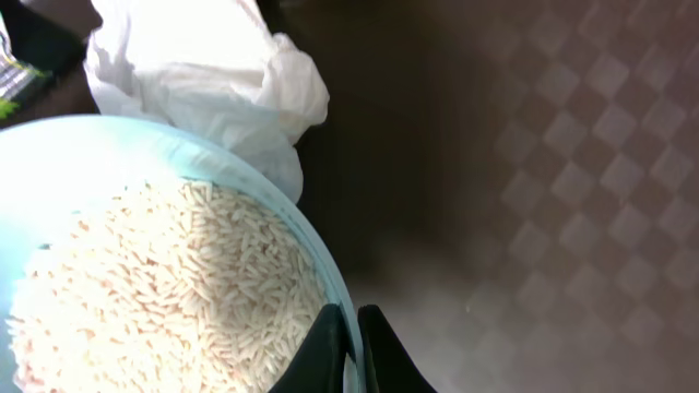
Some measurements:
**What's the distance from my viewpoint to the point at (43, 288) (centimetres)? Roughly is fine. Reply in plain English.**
The depth of the point at (43, 288) is 11 cm.

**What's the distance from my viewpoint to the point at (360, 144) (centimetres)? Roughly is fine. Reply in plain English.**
The depth of the point at (360, 144) is 12 cm.

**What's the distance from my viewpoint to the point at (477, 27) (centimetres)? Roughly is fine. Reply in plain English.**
The depth of the point at (477, 27) is 12 cm.

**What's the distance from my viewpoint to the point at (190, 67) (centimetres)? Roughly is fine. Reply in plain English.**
The depth of the point at (190, 67) is 10 cm.

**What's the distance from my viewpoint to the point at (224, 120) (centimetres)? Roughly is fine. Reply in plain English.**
The depth of the point at (224, 120) is 10 cm.

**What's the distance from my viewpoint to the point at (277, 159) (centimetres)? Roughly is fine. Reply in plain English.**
The depth of the point at (277, 159) is 11 cm.

